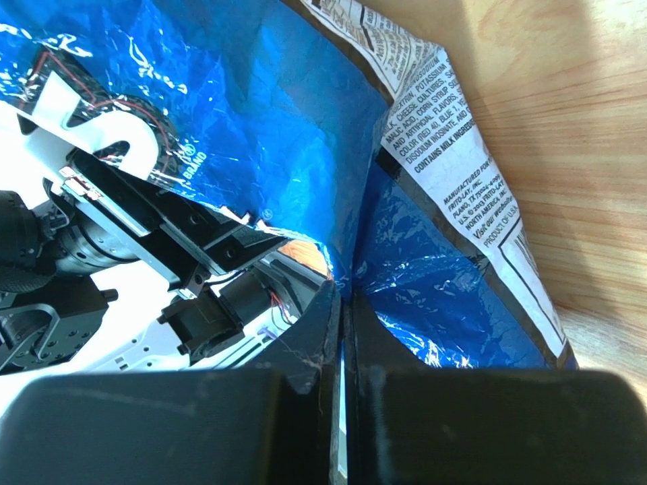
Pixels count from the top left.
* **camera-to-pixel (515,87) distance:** 12.6 cm
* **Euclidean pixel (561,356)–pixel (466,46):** 10.5 cm
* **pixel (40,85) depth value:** 11.5 cm
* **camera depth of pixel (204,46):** 11.1 cm
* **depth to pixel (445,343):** 13.3 cm
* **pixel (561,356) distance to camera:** 14.0 cm
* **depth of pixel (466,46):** 13.2 cm
